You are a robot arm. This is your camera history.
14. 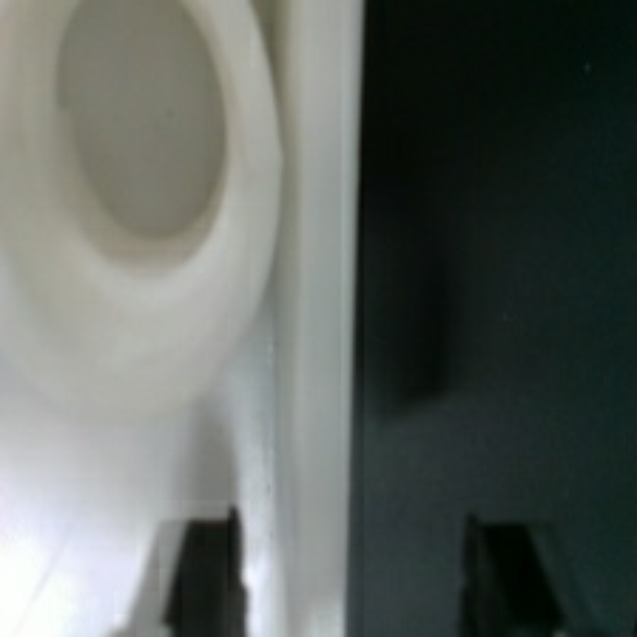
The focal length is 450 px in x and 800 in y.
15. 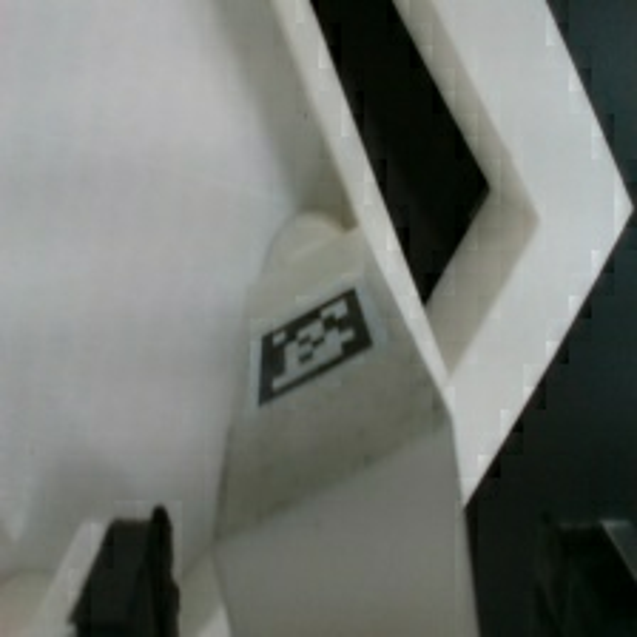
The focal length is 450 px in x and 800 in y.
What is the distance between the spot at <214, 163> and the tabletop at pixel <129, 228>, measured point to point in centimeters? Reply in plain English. About 2.7 cm apart.
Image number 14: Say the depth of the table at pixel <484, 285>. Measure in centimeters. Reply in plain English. Its depth is about 9.4 cm.
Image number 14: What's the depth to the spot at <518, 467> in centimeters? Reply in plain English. Depth: 10.6 cm.
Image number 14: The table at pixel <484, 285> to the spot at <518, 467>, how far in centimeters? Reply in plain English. Close to 2.9 cm.
